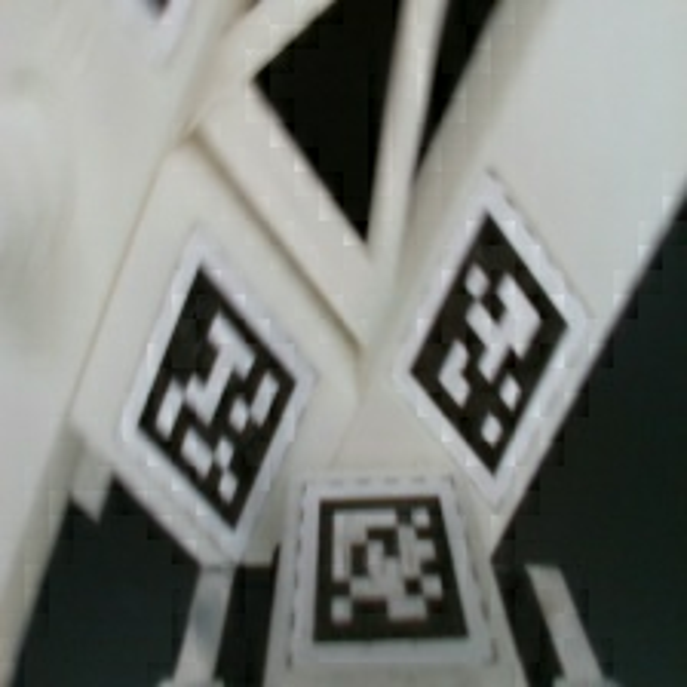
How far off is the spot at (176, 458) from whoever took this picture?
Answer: Roughly 8.4 cm from the viewpoint.
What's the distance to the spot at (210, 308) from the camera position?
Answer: Looks like 8.1 cm.
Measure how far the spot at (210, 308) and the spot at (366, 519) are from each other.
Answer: 3.2 cm
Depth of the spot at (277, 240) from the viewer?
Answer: I'd estimate 8.5 cm.
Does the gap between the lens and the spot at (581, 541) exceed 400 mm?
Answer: no
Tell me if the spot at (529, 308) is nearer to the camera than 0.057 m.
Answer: no
